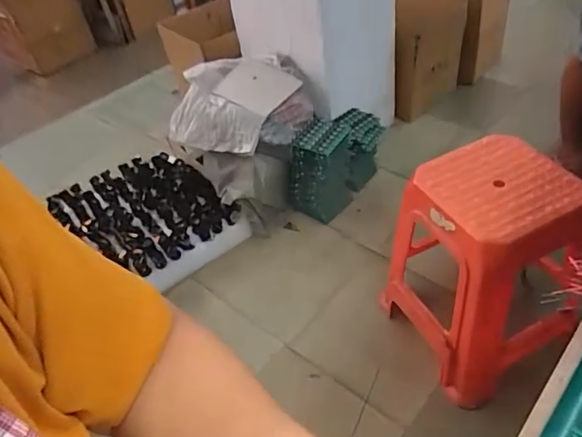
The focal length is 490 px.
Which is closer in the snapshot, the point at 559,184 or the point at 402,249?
the point at 559,184

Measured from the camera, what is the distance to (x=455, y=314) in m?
1.071

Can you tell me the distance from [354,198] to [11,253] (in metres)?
1.635

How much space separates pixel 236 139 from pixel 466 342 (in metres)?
0.906

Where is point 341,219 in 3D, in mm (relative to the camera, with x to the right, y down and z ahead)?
(183, 5, 1760)

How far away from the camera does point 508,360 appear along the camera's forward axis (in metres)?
1.104

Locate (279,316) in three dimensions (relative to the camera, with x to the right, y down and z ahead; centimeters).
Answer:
(-3.7, 34.6, 174.9)

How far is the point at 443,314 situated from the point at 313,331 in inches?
18.72

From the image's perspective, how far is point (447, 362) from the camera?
113.8cm

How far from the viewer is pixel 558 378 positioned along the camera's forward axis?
1.310 ft

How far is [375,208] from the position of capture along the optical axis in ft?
5.282

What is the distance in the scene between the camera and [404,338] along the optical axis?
146.1cm

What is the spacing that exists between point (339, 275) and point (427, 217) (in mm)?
664

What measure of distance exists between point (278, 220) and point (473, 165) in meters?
0.797

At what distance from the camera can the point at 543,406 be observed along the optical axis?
0.385m

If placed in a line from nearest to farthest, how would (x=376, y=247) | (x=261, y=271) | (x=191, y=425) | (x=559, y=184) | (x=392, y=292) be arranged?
1. (x=191, y=425)
2. (x=559, y=184)
3. (x=392, y=292)
4. (x=376, y=247)
5. (x=261, y=271)

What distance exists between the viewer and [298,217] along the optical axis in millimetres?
1746

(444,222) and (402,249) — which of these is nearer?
(444,222)

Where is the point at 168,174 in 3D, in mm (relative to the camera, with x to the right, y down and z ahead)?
(-437, -160, 1844)

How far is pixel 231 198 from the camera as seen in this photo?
1.617 meters

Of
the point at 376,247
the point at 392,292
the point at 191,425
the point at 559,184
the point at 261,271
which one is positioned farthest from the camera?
the point at 261,271

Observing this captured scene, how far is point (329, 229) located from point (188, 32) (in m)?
0.995

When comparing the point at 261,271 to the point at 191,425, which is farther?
the point at 261,271
